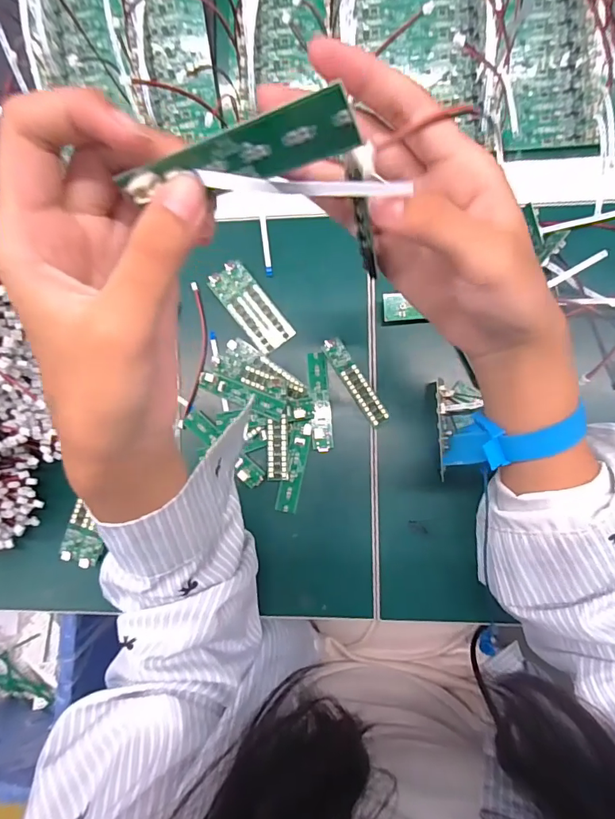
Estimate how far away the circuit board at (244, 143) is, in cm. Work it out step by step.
Endpoints: (118, 187), (345, 94)
True span ~ 7.2 cm
Apparent span = sqrt((345 - 118)**2 + (187 - 94)**2) = 245 px
Focal length ~ 450 px
Depth = focal length * true span / apparent span = 450 * 7.2 / 245 = 13.2 cm
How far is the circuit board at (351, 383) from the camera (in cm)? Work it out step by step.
Endpoints: (326, 339), (381, 423)
True span ~ 8.5 cm
Apparent span = sqrt((381 - 326)**2 + (423 - 339)**2) = 100 px
Depth = focal length * true span / apparent span = 450 * 8.5 / 100 = 38.2 cm
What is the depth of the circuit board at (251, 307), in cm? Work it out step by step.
Endpoints: (220, 270), (280, 347)
True span ~ 8.5 cm
Apparent span = sqrt((280 - 220)**2 + (347 - 270)**2) = 98 px
Depth = focal length * true span / apparent span = 450 * 8.5 / 98 = 39.0 cm
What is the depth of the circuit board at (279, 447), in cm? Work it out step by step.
Endpoints: (282, 414), (282, 480)
True span ~ 5.5 cm
Apparent span = 480 - 414 = 66 px
Depth = focal length * true span / apparent span = 450 * 5.5 / 66 = 37.5 cm
